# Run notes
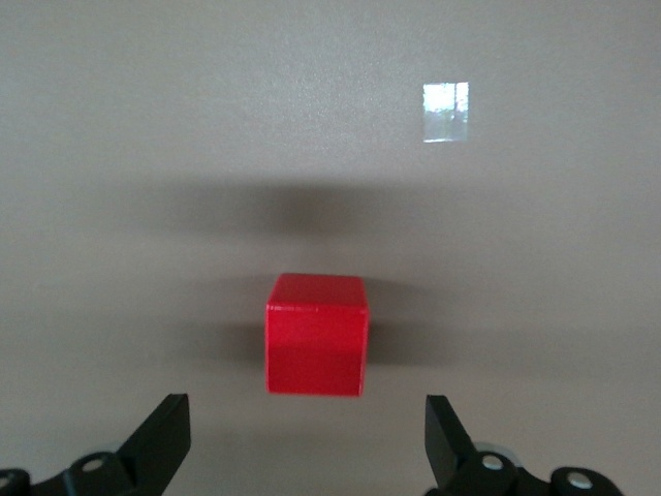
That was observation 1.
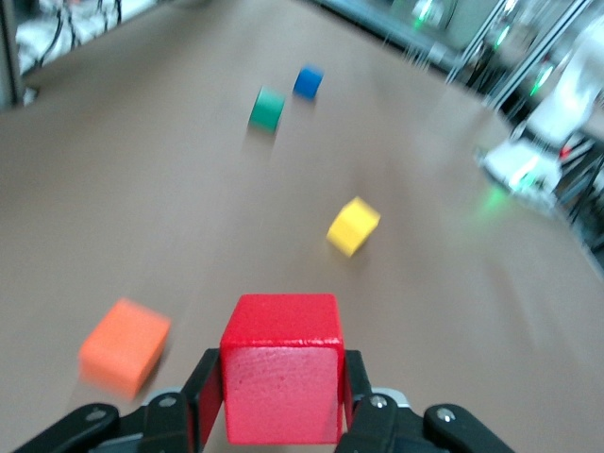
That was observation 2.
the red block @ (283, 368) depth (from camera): 14.3 cm.
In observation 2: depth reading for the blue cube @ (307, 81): 83.6 cm.
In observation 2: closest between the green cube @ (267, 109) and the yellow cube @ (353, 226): The yellow cube.
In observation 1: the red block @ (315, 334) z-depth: 19.4 cm.
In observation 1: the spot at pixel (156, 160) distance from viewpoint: 21.8 cm.
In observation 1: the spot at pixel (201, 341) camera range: 24.6 cm.
